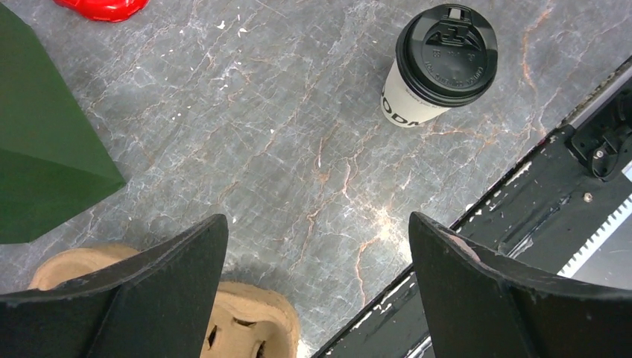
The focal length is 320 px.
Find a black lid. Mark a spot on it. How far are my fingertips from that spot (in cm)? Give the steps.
Where the fingertips would meet: pixel (316, 220), depth ≈ 14.9 cm
Black lid: pixel (446, 50), depth ≈ 27.0 cm
Ahead = object depth − fingertip depth = 27.0 − 14.9 = 12.1 cm
Right of the fingertips ≈ 10.8 cm
Down from the fingertips ≈ -12.8 cm
Straight-line distance = √(ahead² + right² + down²) = √(12.1² + 10.8² + (-12.8)²) = 20.7 cm
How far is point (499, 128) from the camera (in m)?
0.393
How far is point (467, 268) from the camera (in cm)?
8.8
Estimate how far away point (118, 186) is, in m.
0.329
